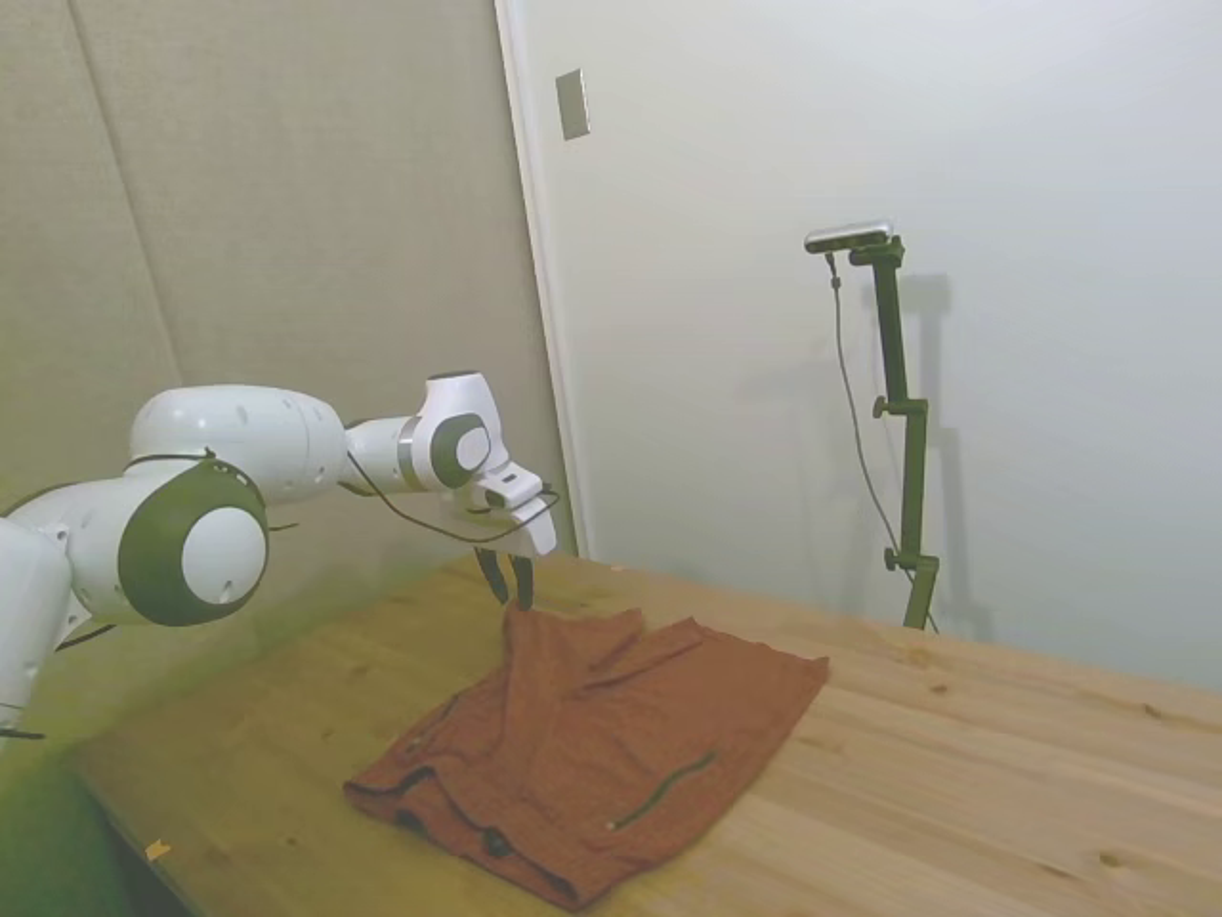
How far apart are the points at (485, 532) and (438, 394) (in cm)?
21.6
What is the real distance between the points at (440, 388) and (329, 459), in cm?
27.3
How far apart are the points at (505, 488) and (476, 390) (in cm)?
13.0
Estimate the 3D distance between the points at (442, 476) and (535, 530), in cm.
15.5
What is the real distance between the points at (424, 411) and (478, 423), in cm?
6.5
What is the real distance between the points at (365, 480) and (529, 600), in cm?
30.2
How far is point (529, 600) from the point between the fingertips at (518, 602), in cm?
2.7
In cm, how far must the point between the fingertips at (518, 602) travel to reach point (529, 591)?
3.7
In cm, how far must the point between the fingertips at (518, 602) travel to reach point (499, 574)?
5.1
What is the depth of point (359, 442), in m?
0.91
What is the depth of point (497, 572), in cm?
108.3
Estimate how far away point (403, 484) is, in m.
0.90
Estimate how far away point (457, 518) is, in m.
1.07
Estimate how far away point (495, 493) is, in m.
0.96
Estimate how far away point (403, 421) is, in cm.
91.3
